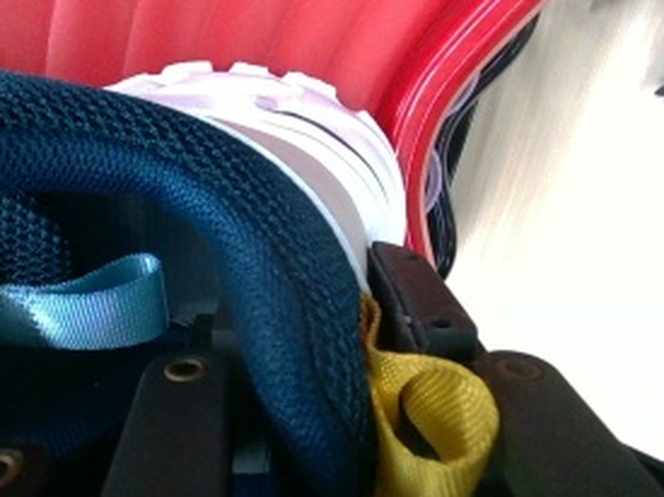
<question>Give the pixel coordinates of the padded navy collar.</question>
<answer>(269,242)</answer>
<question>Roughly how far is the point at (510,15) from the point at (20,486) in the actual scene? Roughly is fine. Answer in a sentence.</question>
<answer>The Euclidean distance from the point at (510,15) to the point at (20,486) measures 151 millimeters.</answer>
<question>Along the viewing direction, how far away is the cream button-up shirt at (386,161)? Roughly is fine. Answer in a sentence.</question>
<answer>This photo doesn't show any cream button-up shirt.</answer>
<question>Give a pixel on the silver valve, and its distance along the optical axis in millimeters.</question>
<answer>I don't see a silver valve.</answer>
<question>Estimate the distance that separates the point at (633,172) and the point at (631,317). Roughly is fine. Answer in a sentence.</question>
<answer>In the real scene, the point at (633,172) and the point at (631,317) are separated by 118 millimeters, point to point.</answer>
